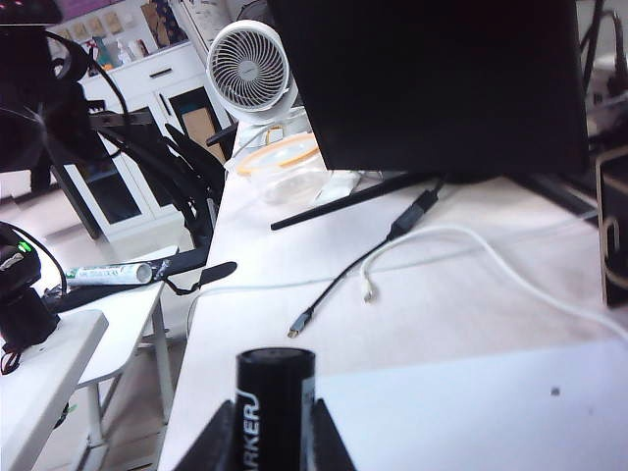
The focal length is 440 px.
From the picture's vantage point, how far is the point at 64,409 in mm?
502

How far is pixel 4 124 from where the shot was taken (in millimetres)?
307

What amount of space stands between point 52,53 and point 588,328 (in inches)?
17.60

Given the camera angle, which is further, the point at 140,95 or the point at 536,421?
the point at 140,95

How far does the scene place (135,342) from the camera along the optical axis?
1.222 meters

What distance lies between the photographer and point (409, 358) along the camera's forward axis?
1.144 ft

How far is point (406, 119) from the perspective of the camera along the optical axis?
0.521m

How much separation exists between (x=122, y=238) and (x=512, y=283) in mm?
3519

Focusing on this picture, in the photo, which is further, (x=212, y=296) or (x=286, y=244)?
(x=286, y=244)

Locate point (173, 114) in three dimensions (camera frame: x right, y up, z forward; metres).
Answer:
(-1.040, 0.850, 3.178)

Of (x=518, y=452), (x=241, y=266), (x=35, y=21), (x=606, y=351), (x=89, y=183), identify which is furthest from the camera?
(x=89, y=183)

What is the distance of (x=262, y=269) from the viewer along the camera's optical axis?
56.2 cm

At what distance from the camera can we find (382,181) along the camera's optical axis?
0.686m

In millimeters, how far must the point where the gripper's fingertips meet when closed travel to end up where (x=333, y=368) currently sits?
280

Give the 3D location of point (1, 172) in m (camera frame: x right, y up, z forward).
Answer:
(-0.226, 0.044, 0.318)

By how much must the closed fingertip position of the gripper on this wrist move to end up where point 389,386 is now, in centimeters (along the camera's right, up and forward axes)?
(6.0, -7.6, 23.5)

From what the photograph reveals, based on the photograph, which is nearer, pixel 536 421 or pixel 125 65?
pixel 536 421

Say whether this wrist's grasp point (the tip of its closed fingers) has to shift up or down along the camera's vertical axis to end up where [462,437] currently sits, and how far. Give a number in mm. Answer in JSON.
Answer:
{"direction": "down", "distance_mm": 88}

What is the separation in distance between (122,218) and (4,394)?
326.3cm

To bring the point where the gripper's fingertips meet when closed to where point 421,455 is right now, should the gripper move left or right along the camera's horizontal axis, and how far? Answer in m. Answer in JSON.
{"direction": "right", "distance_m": 0.071}

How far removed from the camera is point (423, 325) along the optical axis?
0.377m

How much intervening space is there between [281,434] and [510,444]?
22.6 cm

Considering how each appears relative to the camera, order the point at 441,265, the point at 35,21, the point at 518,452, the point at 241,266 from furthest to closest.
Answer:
the point at 241,266, the point at 441,265, the point at 35,21, the point at 518,452

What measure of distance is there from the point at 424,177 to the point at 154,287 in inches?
44.47

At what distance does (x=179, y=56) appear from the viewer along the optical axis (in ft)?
9.931

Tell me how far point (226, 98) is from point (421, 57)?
29.50 inches

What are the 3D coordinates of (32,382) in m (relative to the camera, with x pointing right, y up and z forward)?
(-0.321, -0.166, 0.501)
